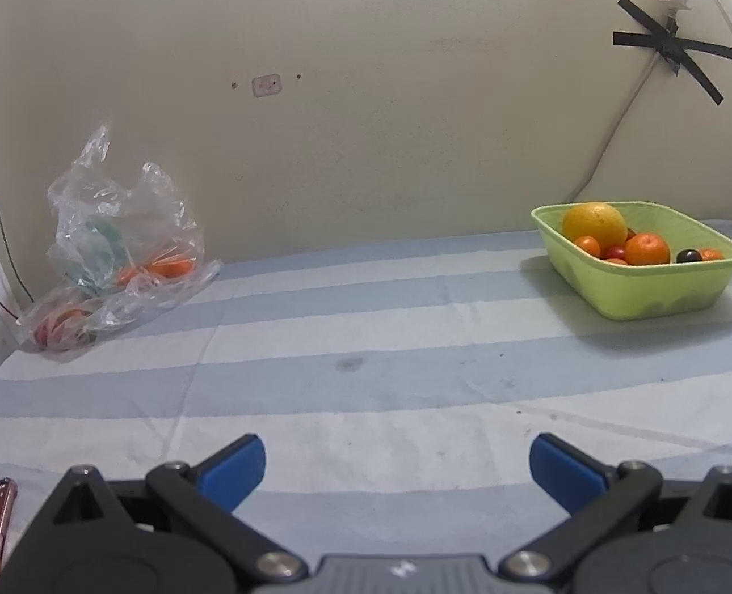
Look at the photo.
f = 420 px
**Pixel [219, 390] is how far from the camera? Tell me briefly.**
Depth: 30.0 cm.

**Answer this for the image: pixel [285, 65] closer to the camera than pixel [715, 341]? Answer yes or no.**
No.

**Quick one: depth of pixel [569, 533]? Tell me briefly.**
Depth: 5.9 cm.

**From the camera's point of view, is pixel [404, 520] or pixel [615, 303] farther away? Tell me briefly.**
Probably pixel [615, 303].

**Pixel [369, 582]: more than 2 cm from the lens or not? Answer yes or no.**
Yes.

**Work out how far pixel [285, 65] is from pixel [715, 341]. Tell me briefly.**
Somewhere around 50.9 cm.

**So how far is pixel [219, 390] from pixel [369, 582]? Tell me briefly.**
Best guess: 27.3 cm.

